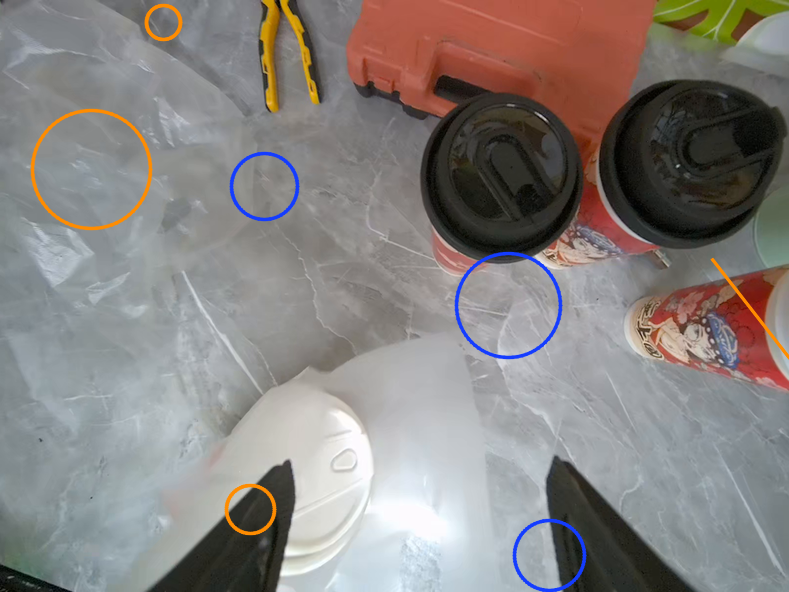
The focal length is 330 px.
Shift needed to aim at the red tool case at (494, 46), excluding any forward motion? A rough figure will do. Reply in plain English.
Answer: 0.07 meters right and 0.14 meters up.
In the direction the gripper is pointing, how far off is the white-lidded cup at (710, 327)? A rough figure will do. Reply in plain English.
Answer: 0.14 meters.
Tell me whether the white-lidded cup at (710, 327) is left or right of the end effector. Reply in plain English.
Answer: It's right for the white-lidded cup at (710, 327).
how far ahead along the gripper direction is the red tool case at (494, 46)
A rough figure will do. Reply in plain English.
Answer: 0.31 meters along the approach axis.
